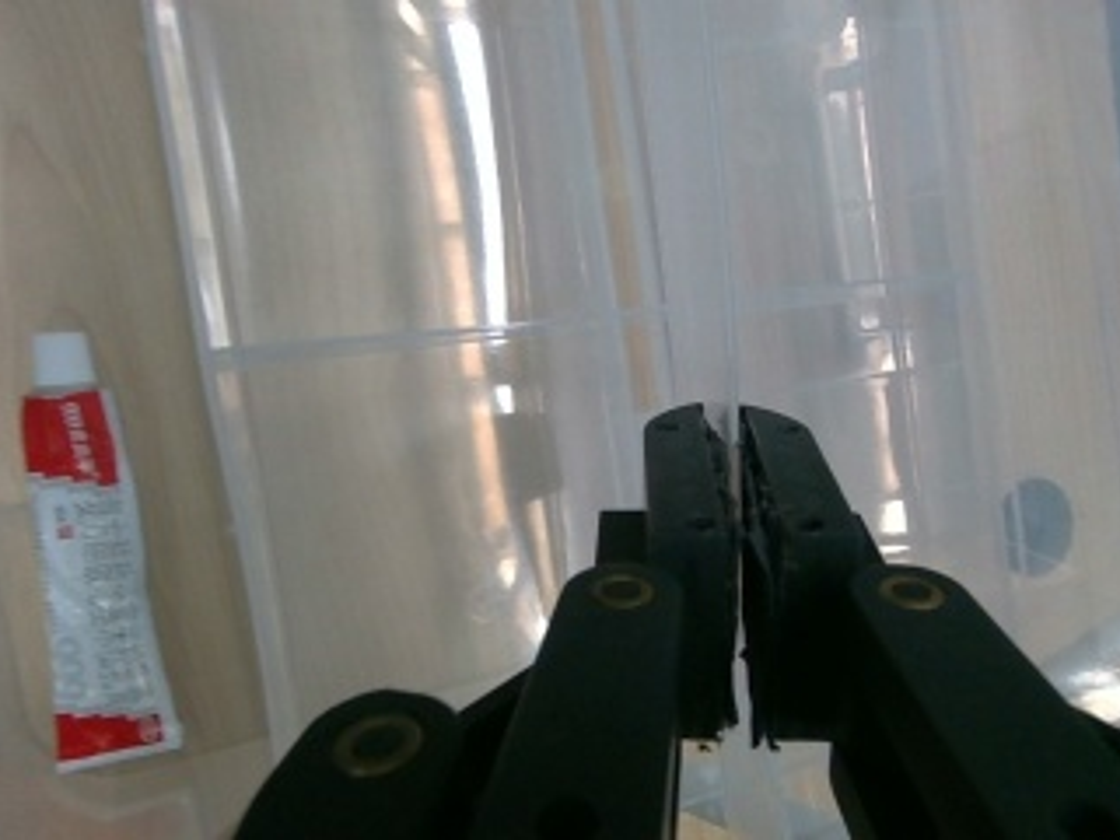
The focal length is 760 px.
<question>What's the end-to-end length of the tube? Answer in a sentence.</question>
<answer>Tip to tip, the tube measures about 5.3 inches.</answer>
